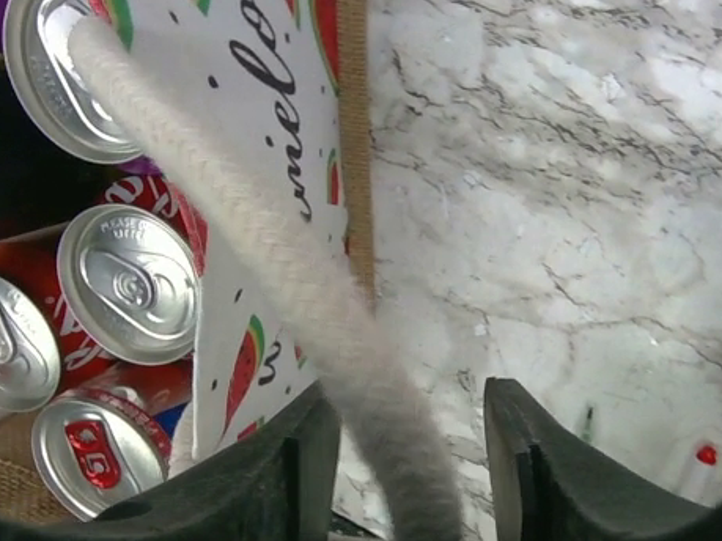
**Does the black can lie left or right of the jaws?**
Left.

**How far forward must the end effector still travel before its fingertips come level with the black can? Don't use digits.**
Sixty-six millimetres.

